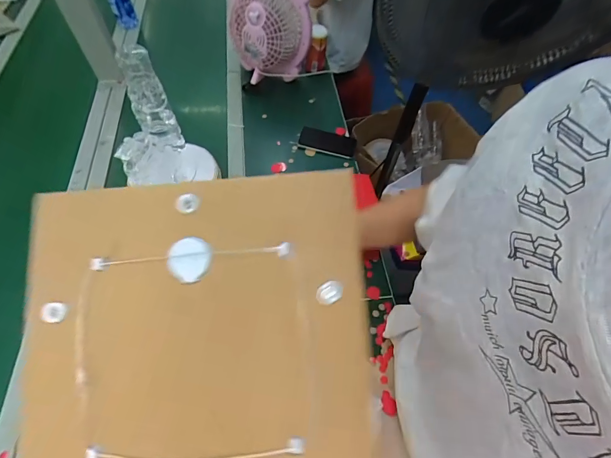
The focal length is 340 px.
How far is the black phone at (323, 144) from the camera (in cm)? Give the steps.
Edge pixels: (299, 136), (355, 149)
Actual size across the view ≈ 15.7 cm
Size in pixels = √((355 - 299)² + (149 - 136)²) = 57 px
Distance from the camera = focal length · actual size / size in pixels = 340 · 15.7 / 57 = 93.6 cm
